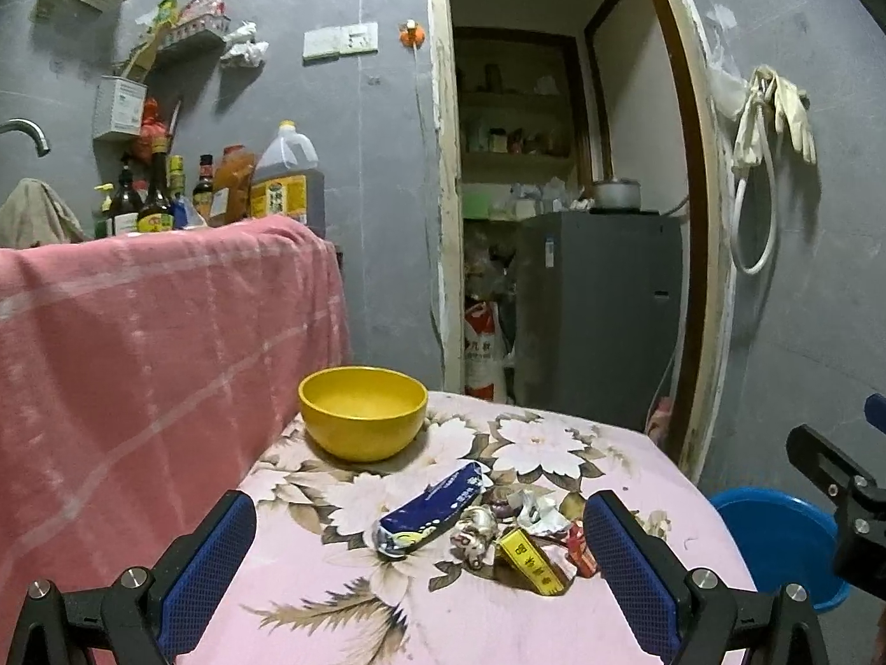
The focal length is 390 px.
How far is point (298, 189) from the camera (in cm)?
58.7
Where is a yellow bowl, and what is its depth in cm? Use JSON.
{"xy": [351, 420], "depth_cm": 34.7}
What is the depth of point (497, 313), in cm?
171.2
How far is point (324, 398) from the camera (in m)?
0.45
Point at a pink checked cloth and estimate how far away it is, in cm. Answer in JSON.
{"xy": [89, 393], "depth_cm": 16.2}
